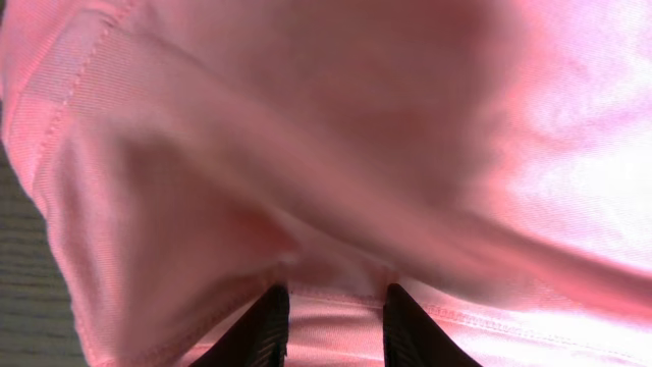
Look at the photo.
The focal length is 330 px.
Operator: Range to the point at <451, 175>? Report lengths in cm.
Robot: 9.2 centimeters
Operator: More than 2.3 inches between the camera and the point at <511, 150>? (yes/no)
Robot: Yes
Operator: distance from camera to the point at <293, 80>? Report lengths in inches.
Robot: 3.3 inches
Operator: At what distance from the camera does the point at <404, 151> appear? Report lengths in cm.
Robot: 9.0 centimeters
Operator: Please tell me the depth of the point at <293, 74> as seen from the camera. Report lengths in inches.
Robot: 3.3 inches
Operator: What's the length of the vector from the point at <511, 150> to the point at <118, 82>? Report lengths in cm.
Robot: 10.4 centimeters
